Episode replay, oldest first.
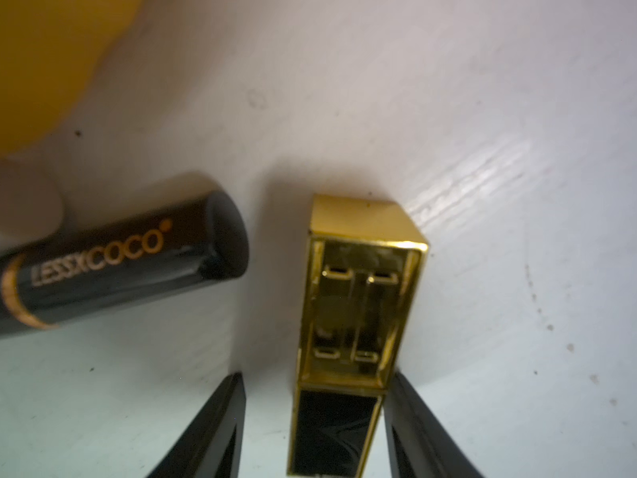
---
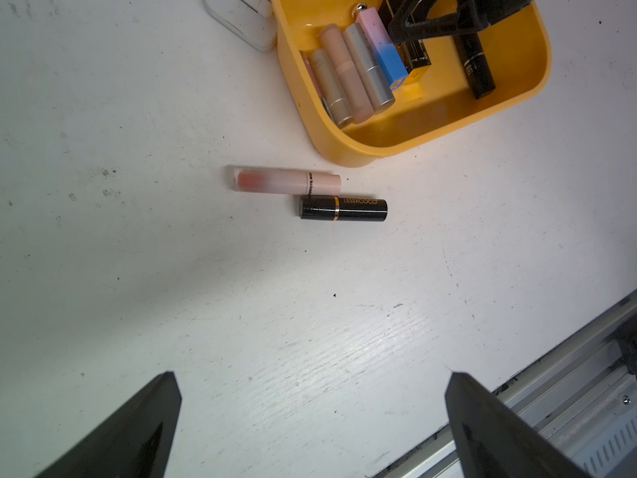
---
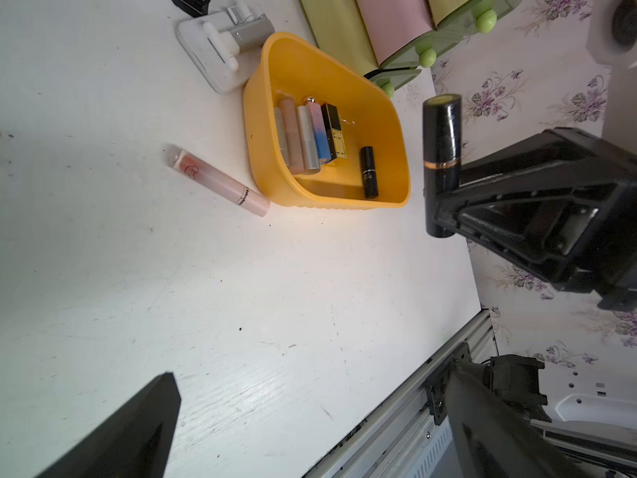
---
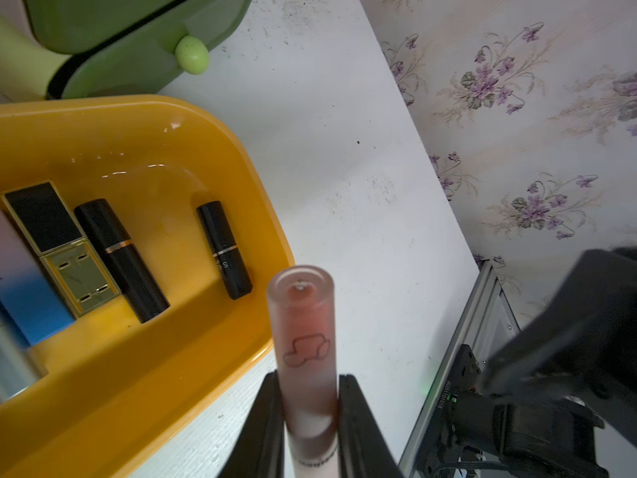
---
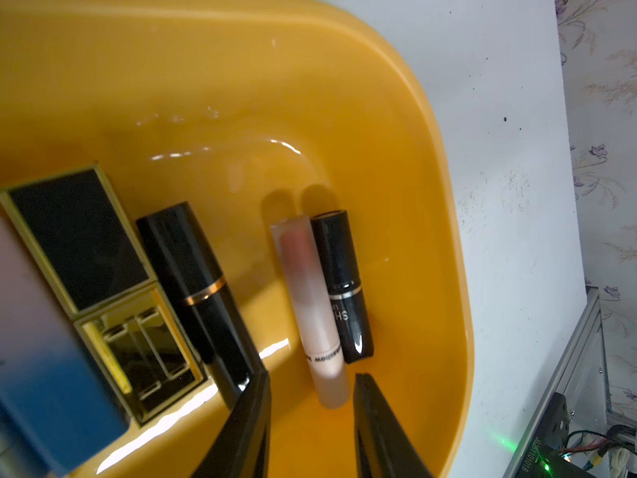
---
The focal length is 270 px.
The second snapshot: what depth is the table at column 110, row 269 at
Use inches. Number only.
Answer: 8.0
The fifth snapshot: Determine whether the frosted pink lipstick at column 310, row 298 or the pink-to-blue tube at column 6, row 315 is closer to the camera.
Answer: pink-to-blue tube
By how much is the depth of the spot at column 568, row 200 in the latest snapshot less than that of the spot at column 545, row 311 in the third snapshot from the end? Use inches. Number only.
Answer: 11.5
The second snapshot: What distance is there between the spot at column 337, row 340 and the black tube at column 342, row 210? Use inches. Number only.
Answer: 4.3
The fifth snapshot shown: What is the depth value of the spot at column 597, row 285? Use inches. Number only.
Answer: 18.4
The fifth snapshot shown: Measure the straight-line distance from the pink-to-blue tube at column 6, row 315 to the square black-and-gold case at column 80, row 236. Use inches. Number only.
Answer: 1.0
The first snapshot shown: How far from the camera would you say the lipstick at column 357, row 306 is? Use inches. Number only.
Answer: 2.4
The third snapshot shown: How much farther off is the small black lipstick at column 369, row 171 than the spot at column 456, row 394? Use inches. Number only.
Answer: 12.4
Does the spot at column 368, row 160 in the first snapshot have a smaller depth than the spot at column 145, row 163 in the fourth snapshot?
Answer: yes
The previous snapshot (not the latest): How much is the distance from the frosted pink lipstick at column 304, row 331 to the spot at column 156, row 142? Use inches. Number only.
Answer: 7.2
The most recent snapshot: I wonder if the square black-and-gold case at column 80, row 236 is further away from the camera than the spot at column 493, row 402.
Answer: no
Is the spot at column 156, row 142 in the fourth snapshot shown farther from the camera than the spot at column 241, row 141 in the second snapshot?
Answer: no
